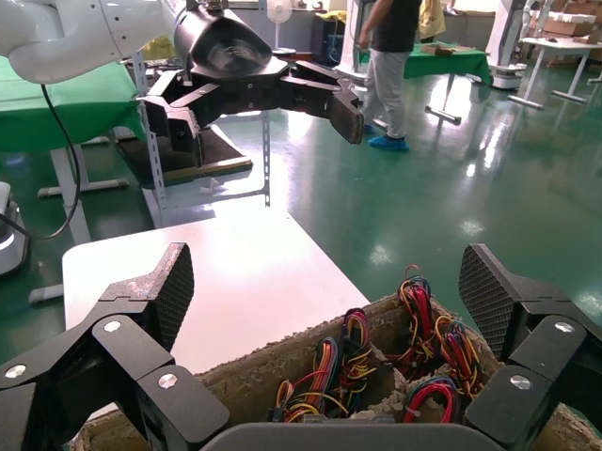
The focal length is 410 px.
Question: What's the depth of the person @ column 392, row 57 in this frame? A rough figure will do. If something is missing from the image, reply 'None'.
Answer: approximately 2.7 meters

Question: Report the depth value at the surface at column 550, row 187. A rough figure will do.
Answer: approximately 2.6 meters

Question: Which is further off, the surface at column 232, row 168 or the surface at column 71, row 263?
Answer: the surface at column 232, row 168

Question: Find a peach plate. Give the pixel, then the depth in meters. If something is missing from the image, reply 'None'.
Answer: None

